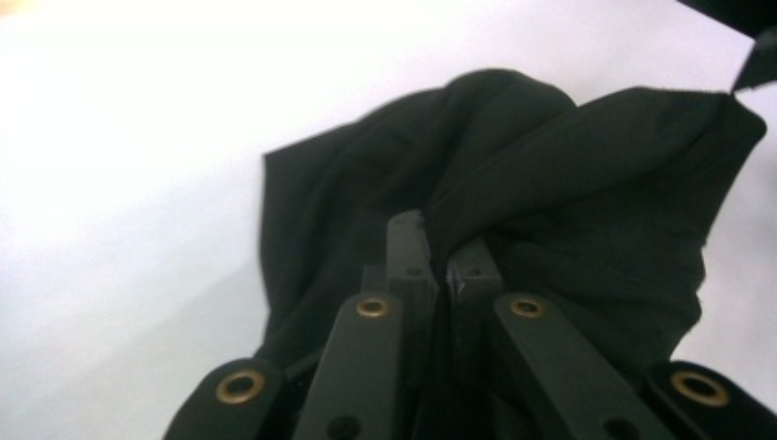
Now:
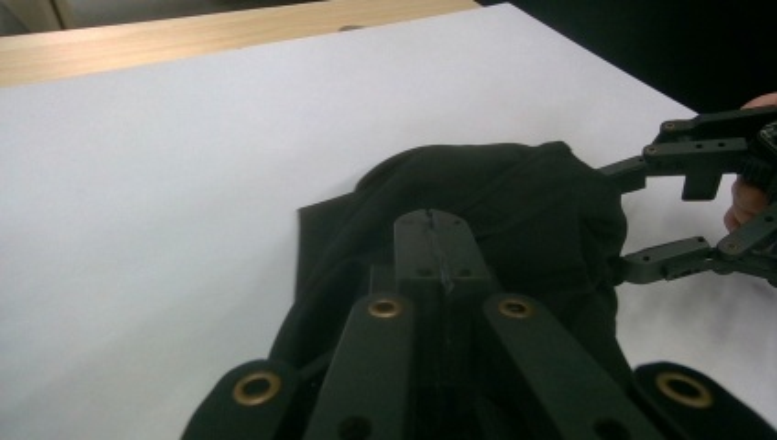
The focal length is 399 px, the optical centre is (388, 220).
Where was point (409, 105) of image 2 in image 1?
[396, 35]
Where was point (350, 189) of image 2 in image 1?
[325, 132]
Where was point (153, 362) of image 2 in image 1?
[91, 331]
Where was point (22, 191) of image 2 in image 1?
out of view
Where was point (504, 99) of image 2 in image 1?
[508, 25]
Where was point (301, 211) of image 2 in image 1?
[267, 158]
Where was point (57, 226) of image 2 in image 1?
out of view
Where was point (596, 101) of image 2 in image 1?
[617, 23]
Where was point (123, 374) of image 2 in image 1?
[57, 347]
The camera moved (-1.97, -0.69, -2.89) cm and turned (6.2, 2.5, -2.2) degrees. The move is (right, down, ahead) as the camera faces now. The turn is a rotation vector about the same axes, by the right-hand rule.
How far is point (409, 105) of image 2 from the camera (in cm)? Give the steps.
In image 1: (396, 35)
Lens distortion: small
Without the rotation = (396, 35) rotated by (-6.2, -2.5, 2.2) degrees = (385, 85)
Shift in x = 385 - 409 = -24 px
Pixels from centre = 385 - 388 = -3 px
Depth = (focal length * move right - pixels from centre * move ahead) / shift = (399 * (-1.97) - (-3) * (-2.89)) / (-24) = (-786.03 - 8.67) / (-24) = -794.7 / (-24) = 33.1 cm
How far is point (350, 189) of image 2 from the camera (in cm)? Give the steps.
In image 1: (325, 132)
Lens distortion: small
Without the rotation = (325, 132) rotated by (-6.2, -2.5, 2.2) degrees = (311, 173)
Shift in x = 311 - 350 = -39 px
Pixels from centre = 311 - 388 = -77 px
Depth = (focal length * move right - pixels from centre * move ahead) / shift = (399 * (-1.97) - (-77) * (-2.89)) / (-39) = (-786.03 - 222.53) / (-39) = -1008.56 / (-39) = 25.9 cm
